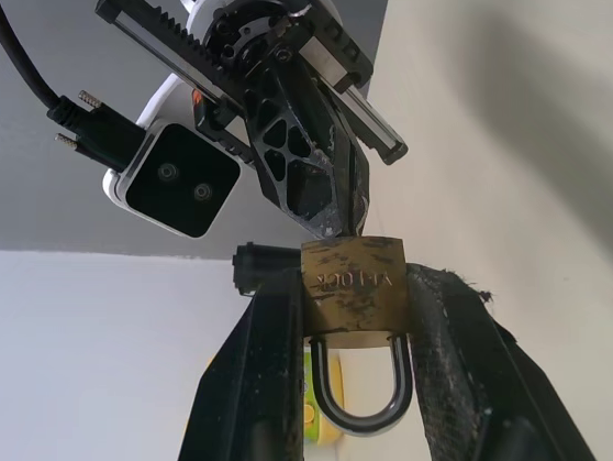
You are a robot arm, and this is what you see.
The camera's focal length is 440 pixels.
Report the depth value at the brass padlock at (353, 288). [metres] 0.090 metres.
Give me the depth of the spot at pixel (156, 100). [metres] 0.174 metres.
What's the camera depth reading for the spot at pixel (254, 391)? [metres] 0.063 metres.
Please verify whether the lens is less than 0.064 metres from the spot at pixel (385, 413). No.
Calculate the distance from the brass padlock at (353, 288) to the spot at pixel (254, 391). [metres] 0.034 metres.
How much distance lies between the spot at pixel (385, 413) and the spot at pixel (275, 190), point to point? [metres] 0.066 metres.
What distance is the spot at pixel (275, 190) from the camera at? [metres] 0.125 metres.
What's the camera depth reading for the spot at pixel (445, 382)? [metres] 0.068 metres.
